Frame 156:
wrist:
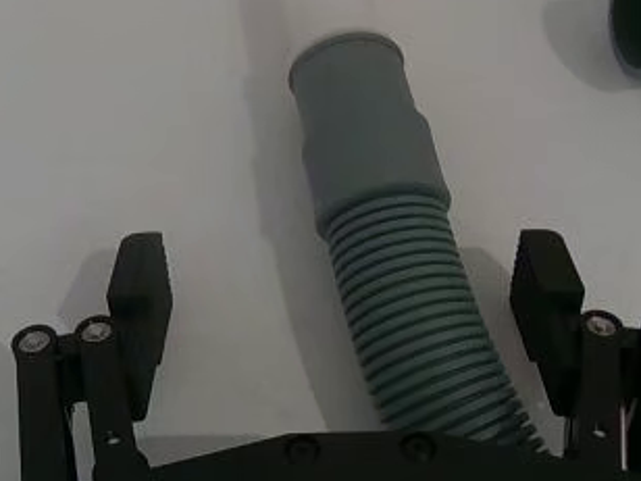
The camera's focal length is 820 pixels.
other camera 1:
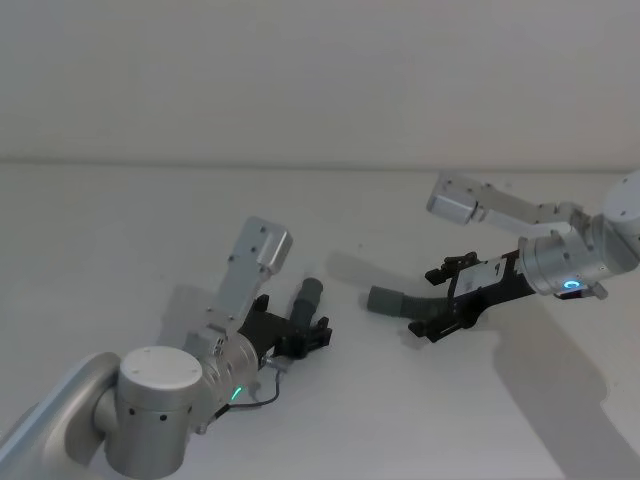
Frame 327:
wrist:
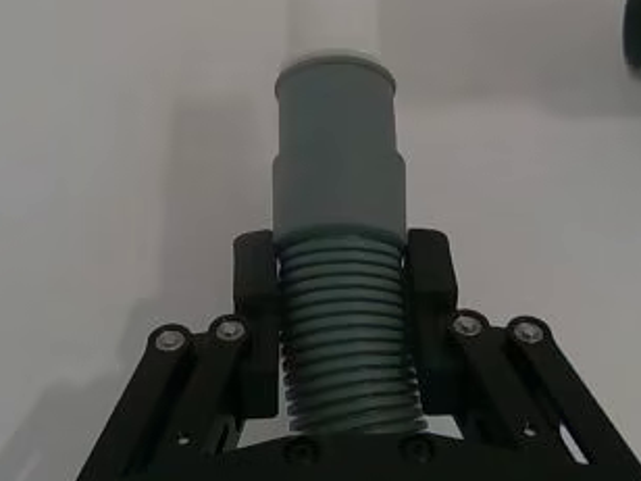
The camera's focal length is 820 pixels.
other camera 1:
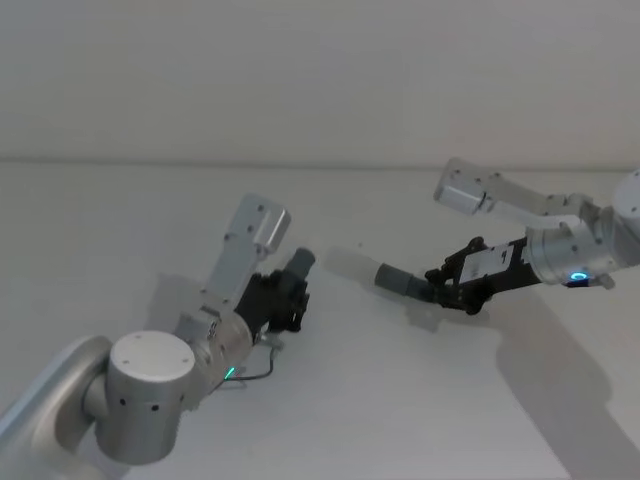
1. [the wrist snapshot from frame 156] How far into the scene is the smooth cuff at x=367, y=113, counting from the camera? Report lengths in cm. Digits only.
13.4
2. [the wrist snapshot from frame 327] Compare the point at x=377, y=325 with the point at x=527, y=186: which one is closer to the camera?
point at x=377, y=325
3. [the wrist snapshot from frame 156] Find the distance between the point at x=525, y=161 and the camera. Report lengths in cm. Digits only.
15.9
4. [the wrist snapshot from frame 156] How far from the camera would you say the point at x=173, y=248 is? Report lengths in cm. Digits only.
14.5
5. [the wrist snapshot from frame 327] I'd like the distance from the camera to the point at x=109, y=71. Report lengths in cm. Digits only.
18.3
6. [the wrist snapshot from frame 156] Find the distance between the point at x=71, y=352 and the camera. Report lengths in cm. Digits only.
12.9
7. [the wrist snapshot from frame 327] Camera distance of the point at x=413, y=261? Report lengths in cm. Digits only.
14.6
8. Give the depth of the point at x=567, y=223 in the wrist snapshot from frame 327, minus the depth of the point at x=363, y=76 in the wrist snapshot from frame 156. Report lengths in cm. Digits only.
3.7
